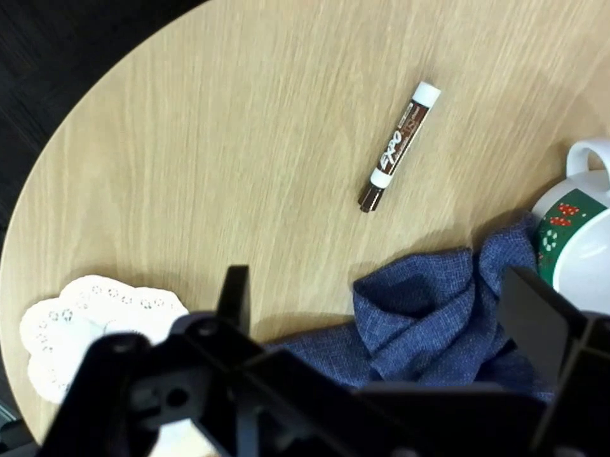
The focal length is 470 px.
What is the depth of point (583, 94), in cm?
38.0
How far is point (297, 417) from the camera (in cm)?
8.1
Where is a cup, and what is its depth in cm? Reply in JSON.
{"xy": [607, 247], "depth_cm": 42.6}
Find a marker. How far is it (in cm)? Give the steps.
Pixel: (398, 145)
Edge pixels: (361, 210), (431, 84)
Size in the image = sqrt((431 - 361)^2 + (210 - 84)^2) = 144 px
Physical size: about 11.7 cm
Depth = focal length * physical size / size in the image = 470 * 11.7 / 144 = 38.2 cm
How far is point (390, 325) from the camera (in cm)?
43.7
